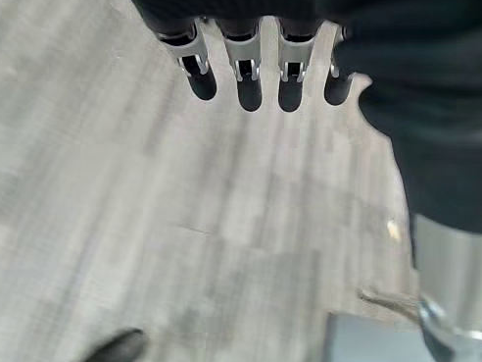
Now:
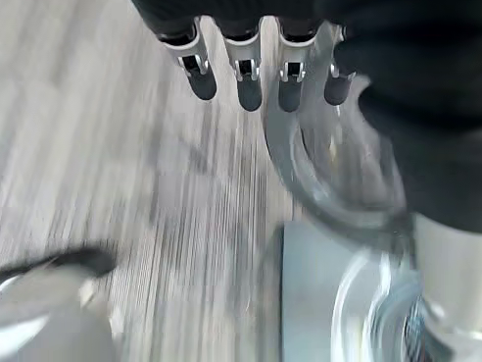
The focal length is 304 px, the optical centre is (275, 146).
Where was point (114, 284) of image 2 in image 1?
[170, 358]
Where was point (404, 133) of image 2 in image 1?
on the gripper
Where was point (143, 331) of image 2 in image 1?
out of view
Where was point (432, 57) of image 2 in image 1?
on the gripper
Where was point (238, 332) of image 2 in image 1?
out of view
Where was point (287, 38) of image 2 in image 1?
on the gripper
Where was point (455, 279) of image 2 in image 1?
on the gripper
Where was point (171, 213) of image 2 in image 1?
[232, 294]
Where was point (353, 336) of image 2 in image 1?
out of view
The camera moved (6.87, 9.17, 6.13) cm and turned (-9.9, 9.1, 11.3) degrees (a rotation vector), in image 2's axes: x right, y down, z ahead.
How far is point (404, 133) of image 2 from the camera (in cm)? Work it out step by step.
Match in image 1: it moves with the camera, so can't triangulate
Depth ≈ 6.1 cm
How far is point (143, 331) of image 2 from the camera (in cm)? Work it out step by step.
Match in image 1: out of view, so can't triangulate
Depth ≈ 56.4 cm
